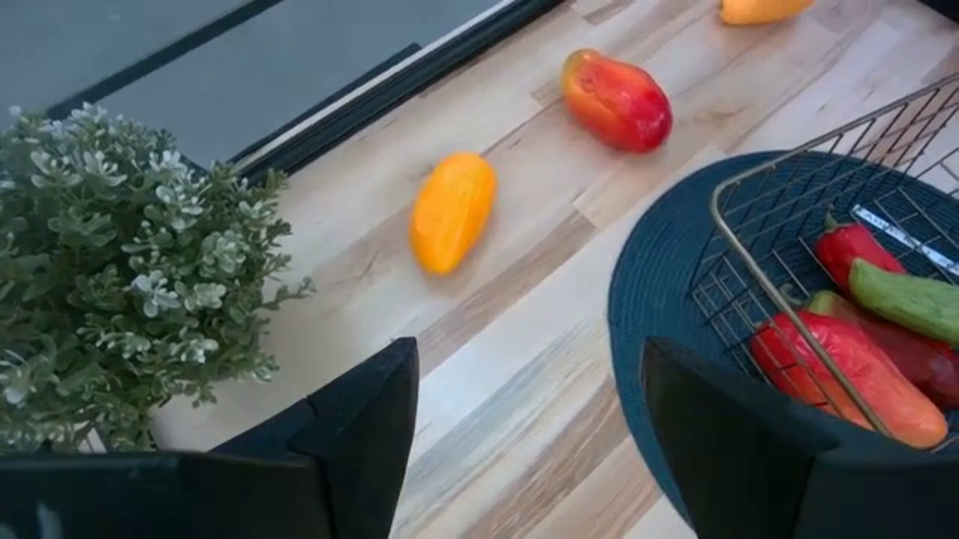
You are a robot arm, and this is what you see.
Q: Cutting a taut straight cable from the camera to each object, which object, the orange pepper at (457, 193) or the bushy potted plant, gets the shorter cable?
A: the bushy potted plant
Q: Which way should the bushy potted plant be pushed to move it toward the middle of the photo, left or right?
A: right
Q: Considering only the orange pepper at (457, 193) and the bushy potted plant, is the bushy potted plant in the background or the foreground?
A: the foreground
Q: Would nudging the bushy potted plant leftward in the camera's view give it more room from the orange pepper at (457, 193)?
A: yes
